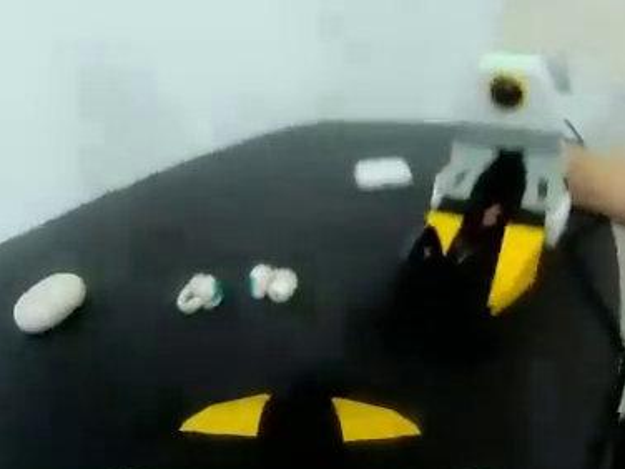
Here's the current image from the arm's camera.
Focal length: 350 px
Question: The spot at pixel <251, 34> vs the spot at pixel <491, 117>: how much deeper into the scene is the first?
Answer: Approximately 50.3 cm.

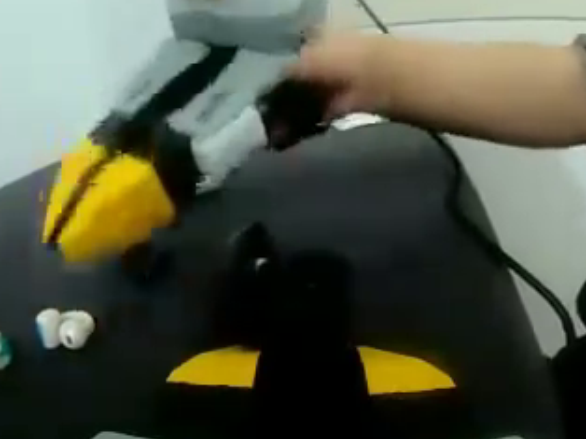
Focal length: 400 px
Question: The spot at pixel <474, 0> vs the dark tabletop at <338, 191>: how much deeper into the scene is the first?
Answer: Approximately 26.3 cm.

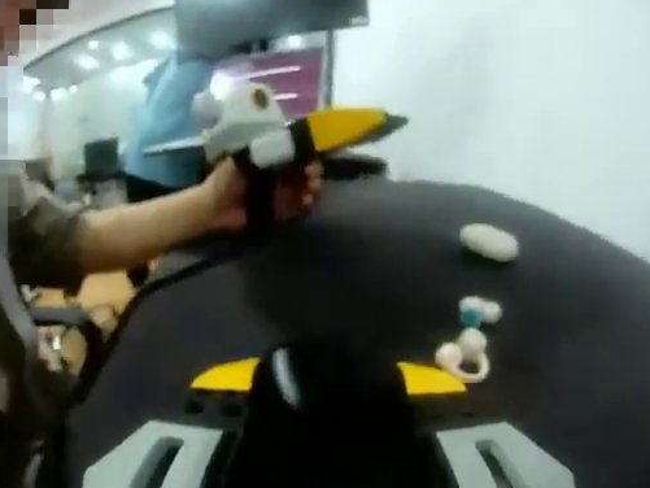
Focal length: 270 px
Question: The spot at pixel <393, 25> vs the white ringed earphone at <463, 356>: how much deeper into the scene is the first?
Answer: Approximately 85.9 cm.

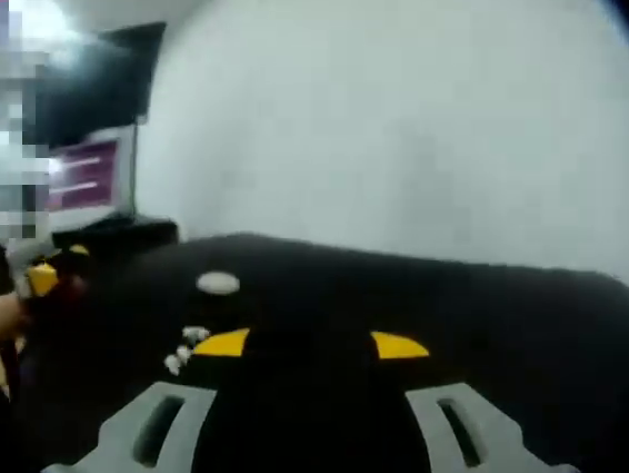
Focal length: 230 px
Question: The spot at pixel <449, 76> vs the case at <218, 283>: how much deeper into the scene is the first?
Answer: Approximately 7.4 cm.

